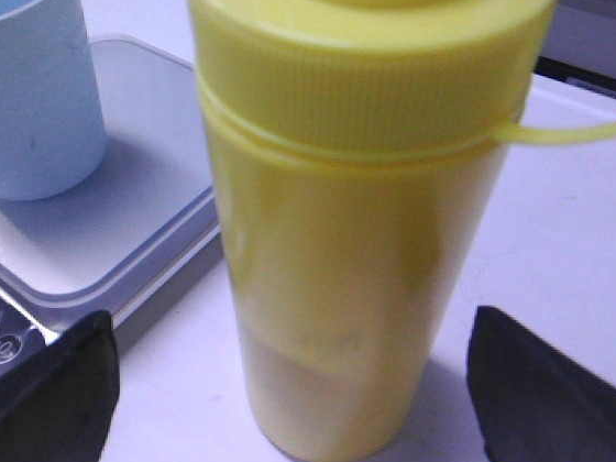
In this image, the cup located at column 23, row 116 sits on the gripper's left.
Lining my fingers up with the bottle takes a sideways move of 7 millimeters right.
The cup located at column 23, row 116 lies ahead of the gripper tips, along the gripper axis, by 88 millimeters.
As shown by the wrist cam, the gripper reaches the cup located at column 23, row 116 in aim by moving up.
